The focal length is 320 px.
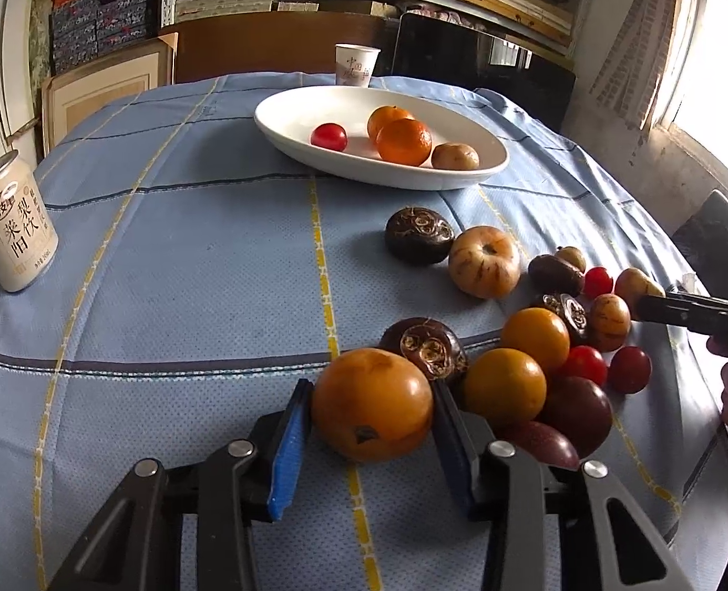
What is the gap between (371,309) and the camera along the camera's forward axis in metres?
0.172

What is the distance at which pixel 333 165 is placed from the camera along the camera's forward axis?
216 millimetres

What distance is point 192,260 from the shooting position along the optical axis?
0.577 ft

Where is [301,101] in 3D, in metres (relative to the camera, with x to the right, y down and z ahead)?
(-0.073, -0.227, 0.324)

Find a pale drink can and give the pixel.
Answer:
(12, 225)

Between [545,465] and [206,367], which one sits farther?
[206,367]

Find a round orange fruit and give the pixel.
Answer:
(372,414)

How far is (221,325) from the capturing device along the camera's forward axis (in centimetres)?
15.1

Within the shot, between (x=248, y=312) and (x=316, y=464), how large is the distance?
8.3cm

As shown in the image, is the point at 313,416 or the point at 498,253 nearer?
the point at 313,416

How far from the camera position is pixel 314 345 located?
0.499 ft

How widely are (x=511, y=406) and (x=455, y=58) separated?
1.415m

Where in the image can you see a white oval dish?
[280,131]

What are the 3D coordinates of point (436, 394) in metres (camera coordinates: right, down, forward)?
(0.025, 0.034, 0.107)

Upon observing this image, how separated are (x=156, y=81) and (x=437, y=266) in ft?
4.272

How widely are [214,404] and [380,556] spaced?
0.092 metres

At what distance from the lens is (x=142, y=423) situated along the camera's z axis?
110mm

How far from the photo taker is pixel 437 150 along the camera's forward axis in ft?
0.818

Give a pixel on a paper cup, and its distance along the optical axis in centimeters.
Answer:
(357, 65), 41.7 centimeters

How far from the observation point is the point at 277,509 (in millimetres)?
62
